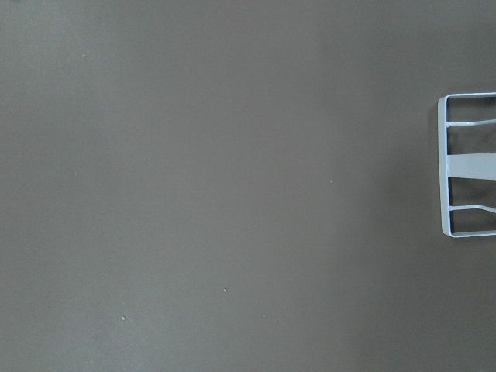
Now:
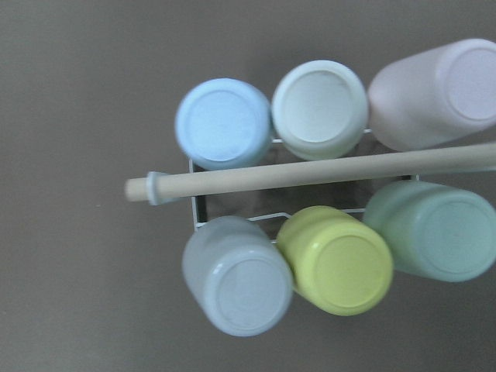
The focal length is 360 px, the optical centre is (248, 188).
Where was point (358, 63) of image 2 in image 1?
out of view
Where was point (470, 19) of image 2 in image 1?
out of view
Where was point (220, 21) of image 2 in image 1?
out of view
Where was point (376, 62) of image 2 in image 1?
out of view
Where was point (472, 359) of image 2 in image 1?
out of view
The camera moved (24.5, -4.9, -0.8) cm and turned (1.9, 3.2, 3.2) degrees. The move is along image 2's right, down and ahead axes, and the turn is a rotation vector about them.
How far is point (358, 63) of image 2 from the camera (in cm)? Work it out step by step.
In image 1: out of view, so can't triangulate
Depth ≈ 36.9 cm
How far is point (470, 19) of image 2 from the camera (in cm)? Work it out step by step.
In image 1: out of view, so can't triangulate
Depth ≈ 37.1 cm
